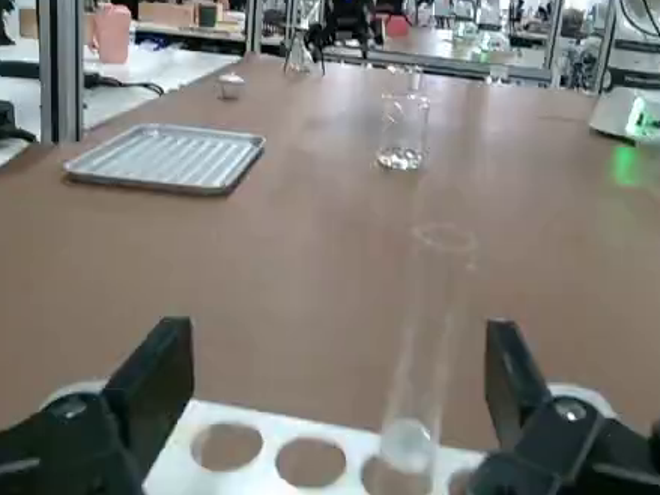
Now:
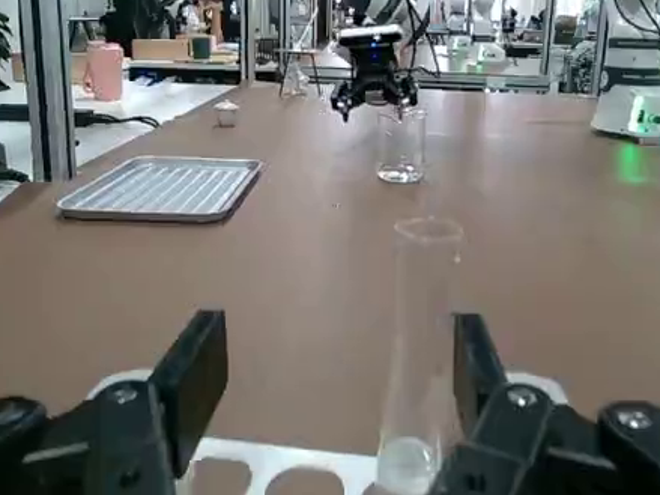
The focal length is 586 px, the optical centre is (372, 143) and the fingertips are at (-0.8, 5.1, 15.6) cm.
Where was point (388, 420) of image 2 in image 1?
[394, 404]
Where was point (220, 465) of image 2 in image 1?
[233, 429]
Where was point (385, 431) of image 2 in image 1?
[391, 413]
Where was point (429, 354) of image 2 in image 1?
[435, 344]
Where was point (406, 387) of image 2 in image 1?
[414, 375]
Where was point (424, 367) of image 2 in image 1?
[431, 356]
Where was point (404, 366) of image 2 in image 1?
[413, 357]
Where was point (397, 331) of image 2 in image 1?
[408, 324]
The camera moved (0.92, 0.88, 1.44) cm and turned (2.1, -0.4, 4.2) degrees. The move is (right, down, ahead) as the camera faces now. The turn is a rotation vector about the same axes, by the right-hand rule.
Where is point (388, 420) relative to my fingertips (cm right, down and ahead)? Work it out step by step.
Same point in image 1: (394, 404)
Lens distortion: small
Corrected for the turn = (394, 404) rotated by (-2.1, 0.4, -4.2) degrees = (419, 428)
Disparity in x = 419 − 388 = 31 px
Pixels from centre = 419 − 372 = 47 px
Depth = (focal length × move right − pixels from centre × move ahead) ÷ disparity = (586 × 0.92 − 47 × 1.44) ÷ 31 = (539.12 − 67.68) ÷ 31 = 471.44 ÷ 31 = 15.2 cm
Right of the camera = (x − centre x) × depth ÷ focal length = (388 − 372) × 15.2 ÷ 586 = 0.4 cm
Down from the camera = (y − centre y) × depth ÷ focal length = (420 − 143) × 15.2 ÷ 586 = 7.2 cm
Offset = (right, down, depth) − fingertips = (0.4, 7.2, 15.2) − (-0.8, 5.1, 15.6) = (1.2, 2.1, -0.4) cm
Between the fingers? no
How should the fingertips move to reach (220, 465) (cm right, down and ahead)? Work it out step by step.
Same point in image 1: (233, 429)
Lens distortion: small
Corrected for the turn = (233, 429) rotated by (-2.1, 0.4, -4.2) degrees = (257, 465)
Disparity in x = 257 − 220 = 37 px
Pixels from centre = 257 − 372 = -115 px
Depth = (focal length × move right − pixels from centre × move ahead) ÷ disparity = (586 × 0.92 − (-115) × 1.44) ÷ 37 = (539.12 − (-165.6)) ÷ 37 = 704.72 ÷ 37 = 19.0 cm
Right of the camera = (x − centre x) × depth ÷ focal length = (220 − 372) × 19.0 ÷ 586 = -4.9 cm
Down from the camera = (y − centre y) × depth ÷ focal length = (465 − 143) × 19.0 ÷ 586 = 10.4 cm
Offset = (right, down, depth) − fingertips = (-4.9, 10.4, 19.0) − (-0.8, 5.1, 15.6) = (-4.1, 5.3, 3.4) cm
Between the fingers? no
